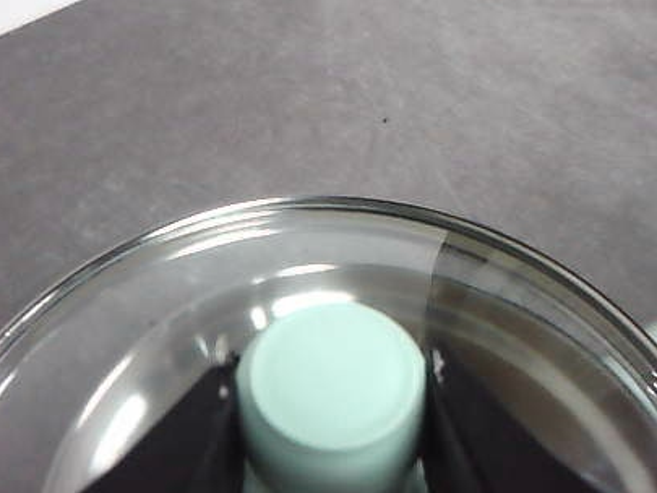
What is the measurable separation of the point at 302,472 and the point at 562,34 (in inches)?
22.99

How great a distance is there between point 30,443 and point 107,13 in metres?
0.506

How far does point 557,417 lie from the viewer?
0.616ft

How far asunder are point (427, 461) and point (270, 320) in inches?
2.37

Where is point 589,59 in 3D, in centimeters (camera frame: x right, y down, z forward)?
(21.1, -15.2, 58.7)

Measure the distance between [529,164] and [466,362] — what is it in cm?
33.4

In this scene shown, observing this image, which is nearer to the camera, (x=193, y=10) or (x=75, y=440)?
(x=75, y=440)

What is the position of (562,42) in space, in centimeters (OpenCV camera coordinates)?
(19.4, -16.9, 60.3)

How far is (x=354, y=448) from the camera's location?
0.103 meters

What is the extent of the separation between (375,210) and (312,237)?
0.061 feet

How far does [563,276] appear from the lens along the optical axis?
189 millimetres

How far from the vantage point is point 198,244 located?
187 mm

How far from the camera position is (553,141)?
0.512m

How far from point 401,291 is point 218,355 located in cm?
5.2

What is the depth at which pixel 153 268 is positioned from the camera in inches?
7.20

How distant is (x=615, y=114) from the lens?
53.7cm

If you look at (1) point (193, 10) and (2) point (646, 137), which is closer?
(2) point (646, 137)

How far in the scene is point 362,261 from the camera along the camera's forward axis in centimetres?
19.7

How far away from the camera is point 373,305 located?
199mm

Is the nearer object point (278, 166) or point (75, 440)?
point (75, 440)

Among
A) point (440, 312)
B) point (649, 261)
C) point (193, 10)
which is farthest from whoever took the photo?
point (193, 10)

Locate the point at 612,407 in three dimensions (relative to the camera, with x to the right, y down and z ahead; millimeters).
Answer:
(68, 39, 181)

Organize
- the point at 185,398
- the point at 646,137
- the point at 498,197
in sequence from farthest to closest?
the point at 646,137 > the point at 498,197 > the point at 185,398
